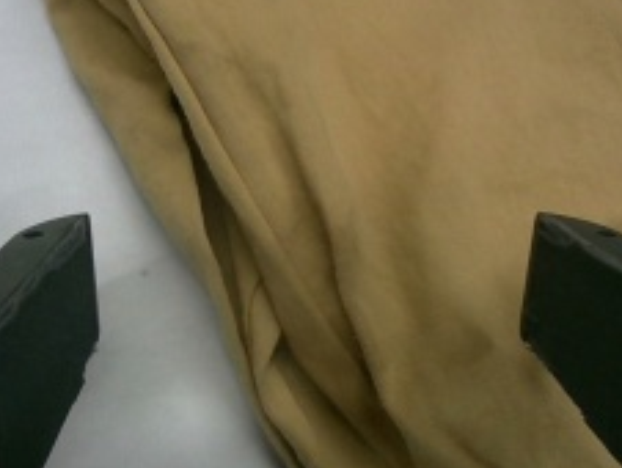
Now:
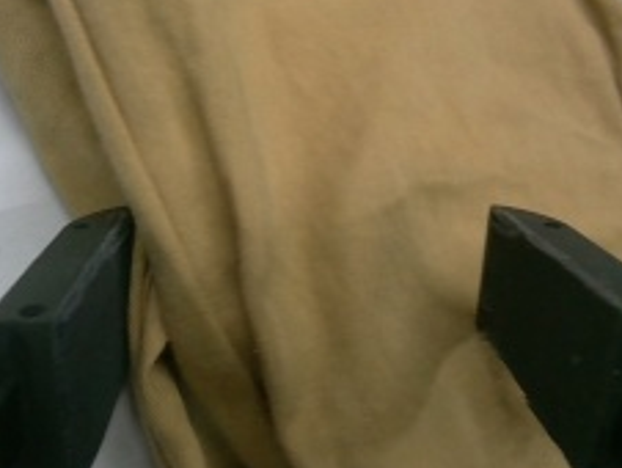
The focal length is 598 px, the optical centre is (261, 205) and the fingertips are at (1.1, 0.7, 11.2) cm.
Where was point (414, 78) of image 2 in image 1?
[472, 88]
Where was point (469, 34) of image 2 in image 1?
[519, 40]
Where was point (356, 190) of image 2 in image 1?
[429, 197]
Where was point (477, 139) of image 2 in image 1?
[534, 139]
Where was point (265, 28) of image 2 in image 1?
[339, 66]
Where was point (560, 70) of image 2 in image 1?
[610, 61]
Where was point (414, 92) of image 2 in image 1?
[473, 101]
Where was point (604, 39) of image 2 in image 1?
out of view
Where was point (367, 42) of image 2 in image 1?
[427, 65]
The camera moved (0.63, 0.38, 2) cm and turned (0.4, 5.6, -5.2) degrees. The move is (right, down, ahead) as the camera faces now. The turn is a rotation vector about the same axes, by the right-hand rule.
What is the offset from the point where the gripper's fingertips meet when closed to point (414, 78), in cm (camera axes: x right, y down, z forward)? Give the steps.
In image 1: (472, 88)
Lens distortion: small
Without the rotation = (472, 88) rotated by (-0.4, -5.6, 5.2) degrees = (417, 112)
Parallax in y = 112 - 78 = 34 px
Pixels from centre = 112 - 205 = -93 px
Depth = (focal length * move down - pixels from centre * move ahead) / parallax = (598 * 0.38 - (-93) * 2) / 34 = (227.24 - (-186)) / 34 = 413.24 / 34 = 12.2 cm
Right of the camera = (x - centre x) * depth / focal length = (414 - 261) * 12.2 / 598 = 3.1 cm
Down from the camera = (y - centre y) * depth / focal length = (78 - 205) * 12.2 / 598 = -2.6 cm
Offset = (right, down, depth) - fingertips = (3.1, -2.6, 12.2) - (1.1, 0.7, 11.2) = (2.0, -3.3, 1.0) cm
Would closing now pinch that exact spot? no
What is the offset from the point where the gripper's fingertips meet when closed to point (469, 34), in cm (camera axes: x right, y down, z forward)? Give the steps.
In image 1: (519, 40)
Lens distortion: small
Without the rotation = (519, 40) rotated by (-0.4, -5.6, 5.2) degrees = (465, 71)
Parallax in y = 71 - 34 = 37 px
Pixels from centre = 71 - 205 = -134 px
Depth = (focal length * move down - pixels from centre * move ahead) / parallax = (598 * 0.38 - (-134) * 2) / 37 = (227.24 - (-268)) / 37 = 495.24 / 37 = 13.4 cm
Right of the camera = (x - centre x) * depth / focal length = (469 - 261) * 13.4 / 598 = 4.7 cm
Down from the camera = (y - centre y) * depth / focal length = (34 - 205) * 13.4 / 598 = -3.8 cm
Offset = (right, down, depth) - fingertips = (4.7, -3.8, 13.4) - (1.1, 0.7, 11.2) = (3.6, -4.5, 2.2) cm
Would closing now pinch that exact spot? no
